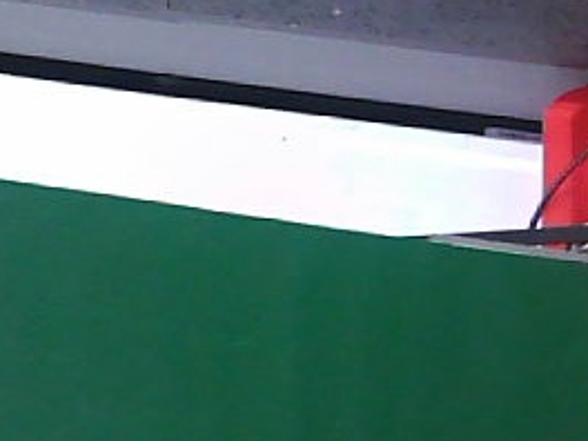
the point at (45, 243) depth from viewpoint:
42.3 cm
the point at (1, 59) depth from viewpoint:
63.1 cm
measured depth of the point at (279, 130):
59.4 cm
